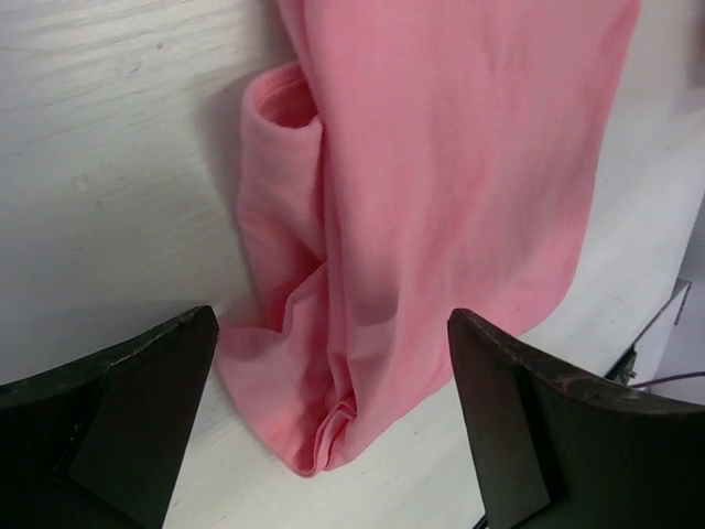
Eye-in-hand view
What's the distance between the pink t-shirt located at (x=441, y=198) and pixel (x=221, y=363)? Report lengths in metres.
around 0.105 m

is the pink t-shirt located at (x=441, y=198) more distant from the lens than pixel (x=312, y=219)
yes

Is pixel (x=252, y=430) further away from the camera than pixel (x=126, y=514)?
yes

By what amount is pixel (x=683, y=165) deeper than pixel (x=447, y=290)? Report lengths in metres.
around 0.261 m

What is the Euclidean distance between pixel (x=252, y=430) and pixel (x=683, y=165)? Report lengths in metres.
around 0.517 m

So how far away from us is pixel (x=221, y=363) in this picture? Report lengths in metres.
around 0.159 m

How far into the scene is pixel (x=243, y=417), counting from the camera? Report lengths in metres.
around 0.178 m

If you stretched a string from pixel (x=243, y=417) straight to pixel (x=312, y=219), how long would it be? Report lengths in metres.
around 0.091 m

